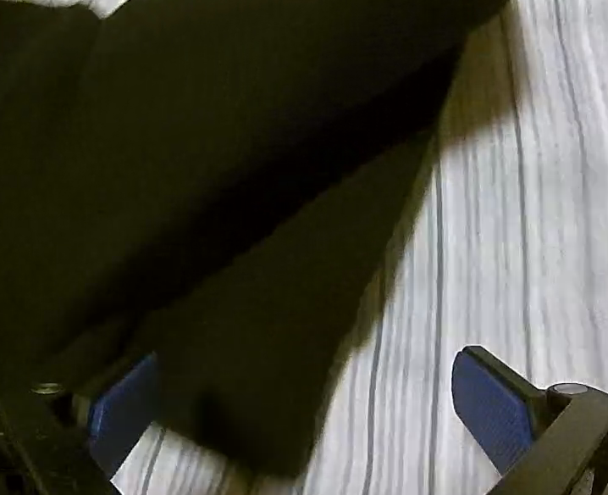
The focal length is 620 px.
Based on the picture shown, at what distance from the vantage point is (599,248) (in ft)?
0.616

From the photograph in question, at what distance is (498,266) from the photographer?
19.3cm

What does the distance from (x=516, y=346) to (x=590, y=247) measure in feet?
0.136

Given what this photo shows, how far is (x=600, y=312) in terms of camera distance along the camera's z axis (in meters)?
0.180

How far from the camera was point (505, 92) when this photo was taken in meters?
0.214

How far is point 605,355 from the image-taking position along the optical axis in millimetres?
174

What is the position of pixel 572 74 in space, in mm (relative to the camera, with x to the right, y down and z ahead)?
(100, -63, 211)

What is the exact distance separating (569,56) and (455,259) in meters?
0.094

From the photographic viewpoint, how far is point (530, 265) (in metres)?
0.191

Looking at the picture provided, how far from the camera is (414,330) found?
176 millimetres

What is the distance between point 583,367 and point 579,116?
0.089 m

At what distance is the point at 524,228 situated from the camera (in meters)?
0.196

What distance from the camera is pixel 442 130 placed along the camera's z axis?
0.684 feet

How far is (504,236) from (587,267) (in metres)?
0.029

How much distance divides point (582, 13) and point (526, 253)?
0.348ft

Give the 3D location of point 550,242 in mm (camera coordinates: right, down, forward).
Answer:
(80, -1, 192)

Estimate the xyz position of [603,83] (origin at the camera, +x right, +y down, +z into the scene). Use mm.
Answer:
(111, -59, 207)
